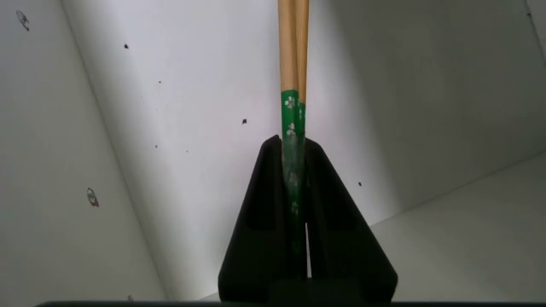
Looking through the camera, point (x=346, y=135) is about 24.3 centimeters away.
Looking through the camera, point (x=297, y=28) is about 10.2 centimeters away.
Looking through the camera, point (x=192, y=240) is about 22.2 centimeters away.
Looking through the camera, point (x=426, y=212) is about 22.9 centimeters away.
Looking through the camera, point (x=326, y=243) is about 7.6 centimeters away.
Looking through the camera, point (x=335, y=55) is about 24.5 centimeters away.
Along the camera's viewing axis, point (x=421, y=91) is 25.6 centimeters out.
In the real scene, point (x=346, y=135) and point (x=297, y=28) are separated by 15.5 centimeters, point to point.
